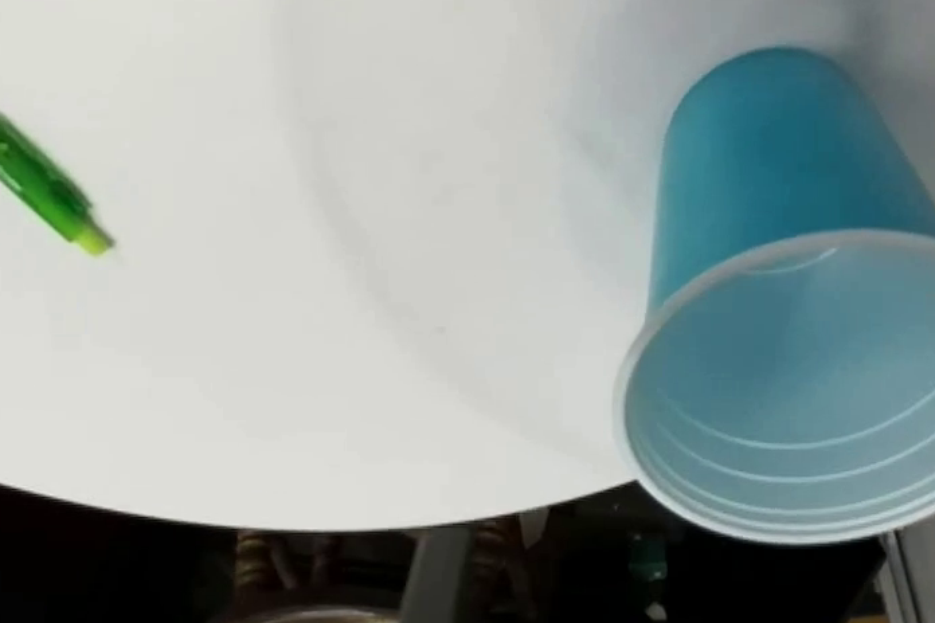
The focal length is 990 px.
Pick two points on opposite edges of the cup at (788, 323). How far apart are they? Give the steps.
True size ≈ 8.1 cm
Edge pixels: (630, 453), (934, 205)
Size in pixels = sqrt((934 - 630)^2 + (453 - 205)^2) = 392 px
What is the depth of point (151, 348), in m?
0.36
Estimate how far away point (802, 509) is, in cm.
25.1
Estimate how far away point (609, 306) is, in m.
0.34
